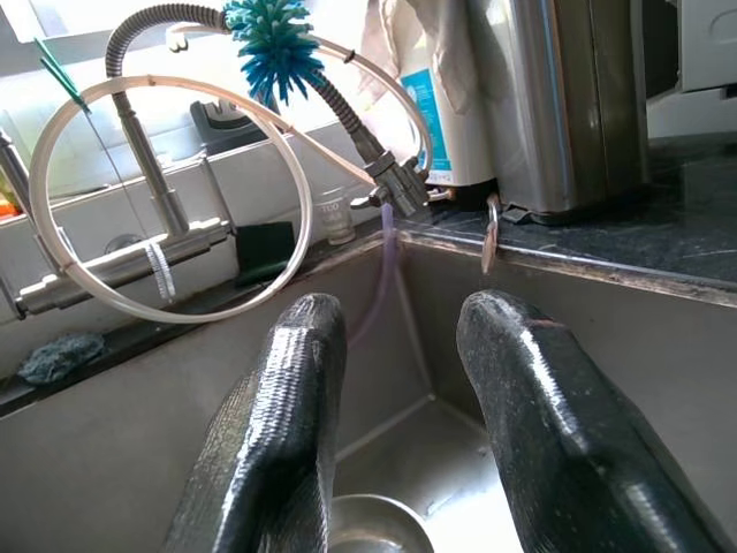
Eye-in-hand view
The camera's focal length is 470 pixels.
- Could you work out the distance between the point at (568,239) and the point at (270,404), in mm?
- They're about 343mm apart.
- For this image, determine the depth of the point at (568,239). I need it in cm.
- Close to 35.8cm.
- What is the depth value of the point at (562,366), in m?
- About 0.065m from the camera.
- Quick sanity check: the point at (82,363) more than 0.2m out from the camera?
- yep
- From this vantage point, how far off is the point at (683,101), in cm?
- It's about 57.9cm away.
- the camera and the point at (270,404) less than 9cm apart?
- yep
